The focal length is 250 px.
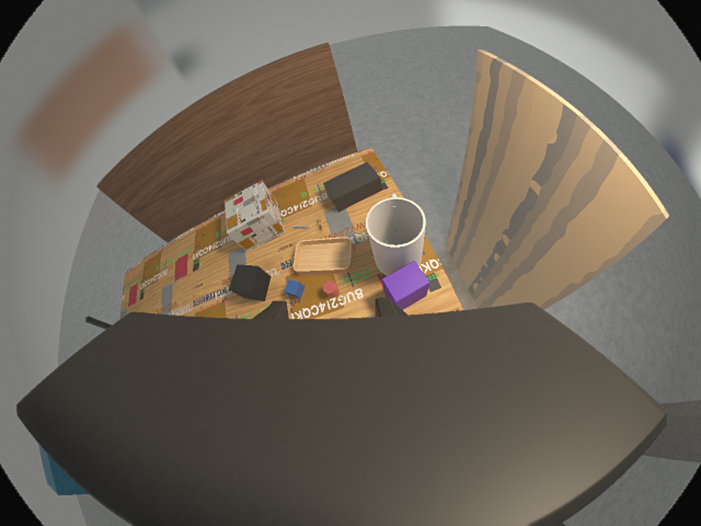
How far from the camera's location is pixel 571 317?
93.4cm

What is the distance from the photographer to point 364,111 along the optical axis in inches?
76.02

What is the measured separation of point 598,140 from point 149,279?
1.085m

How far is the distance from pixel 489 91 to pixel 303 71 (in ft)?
1.641

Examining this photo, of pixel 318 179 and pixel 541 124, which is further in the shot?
pixel 318 179

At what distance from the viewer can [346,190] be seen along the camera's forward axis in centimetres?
48.4

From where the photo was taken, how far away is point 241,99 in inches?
22.47

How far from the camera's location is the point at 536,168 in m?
0.429

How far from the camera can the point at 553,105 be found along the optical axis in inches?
11.56

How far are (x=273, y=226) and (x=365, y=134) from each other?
1606 mm

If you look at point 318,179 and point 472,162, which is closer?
point 318,179

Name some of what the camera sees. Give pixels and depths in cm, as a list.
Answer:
- block (406,285): 35.3 cm
- tray (323,256): 47.5 cm
- box (253,217): 45.3 cm
- cube (294,288): 43.5 cm
- mug (395,230): 44.3 cm
- cylinder (330,288): 41.9 cm

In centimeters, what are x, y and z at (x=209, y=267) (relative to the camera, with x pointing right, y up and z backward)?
(-33.3, -1.2, -53.1)

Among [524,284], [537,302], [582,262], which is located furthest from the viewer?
[524,284]

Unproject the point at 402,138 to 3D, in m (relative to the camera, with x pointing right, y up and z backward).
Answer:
(0.384, 0.919, -1.675)

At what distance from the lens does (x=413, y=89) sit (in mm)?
1989

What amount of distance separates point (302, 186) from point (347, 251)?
0.219 meters

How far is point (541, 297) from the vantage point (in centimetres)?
56.5
